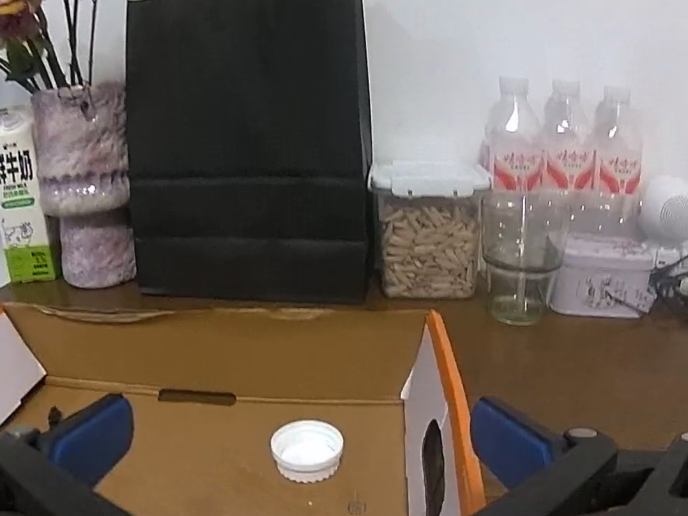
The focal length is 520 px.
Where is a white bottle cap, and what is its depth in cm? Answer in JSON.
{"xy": [307, 450], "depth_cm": 28.5}
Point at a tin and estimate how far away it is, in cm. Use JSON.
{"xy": [606, 274], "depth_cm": 44.2}
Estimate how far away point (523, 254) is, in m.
0.47
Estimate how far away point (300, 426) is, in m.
0.30
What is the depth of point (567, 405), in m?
0.33
